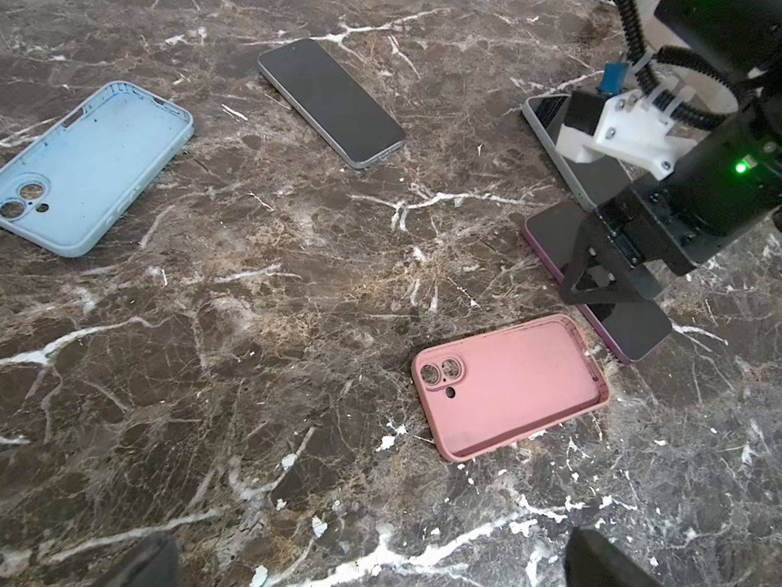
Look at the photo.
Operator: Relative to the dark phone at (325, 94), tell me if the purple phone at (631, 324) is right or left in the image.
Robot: right
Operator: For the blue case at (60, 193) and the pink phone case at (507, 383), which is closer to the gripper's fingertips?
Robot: pink phone case
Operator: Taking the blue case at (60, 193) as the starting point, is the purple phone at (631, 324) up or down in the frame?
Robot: down
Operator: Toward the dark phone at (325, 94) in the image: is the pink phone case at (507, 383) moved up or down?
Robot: up
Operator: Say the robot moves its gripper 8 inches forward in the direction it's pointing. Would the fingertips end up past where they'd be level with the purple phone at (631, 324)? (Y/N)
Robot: N.
